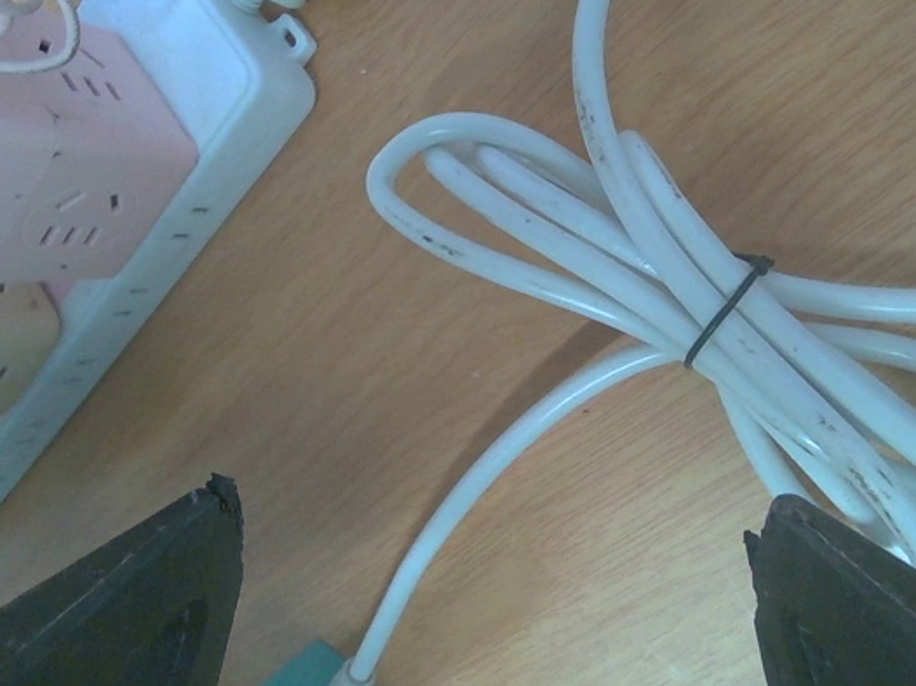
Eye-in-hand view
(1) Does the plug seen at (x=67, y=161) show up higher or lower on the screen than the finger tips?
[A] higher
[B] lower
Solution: A
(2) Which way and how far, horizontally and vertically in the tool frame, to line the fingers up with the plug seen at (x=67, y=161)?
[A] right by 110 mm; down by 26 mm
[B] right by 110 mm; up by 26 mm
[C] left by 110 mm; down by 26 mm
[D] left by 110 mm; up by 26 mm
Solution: D
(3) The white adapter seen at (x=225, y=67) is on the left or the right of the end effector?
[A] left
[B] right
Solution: A
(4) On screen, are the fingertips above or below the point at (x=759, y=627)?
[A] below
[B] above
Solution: B
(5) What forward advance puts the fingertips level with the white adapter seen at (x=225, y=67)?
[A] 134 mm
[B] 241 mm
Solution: A
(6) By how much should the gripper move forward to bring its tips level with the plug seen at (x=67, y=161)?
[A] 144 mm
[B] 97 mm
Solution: B
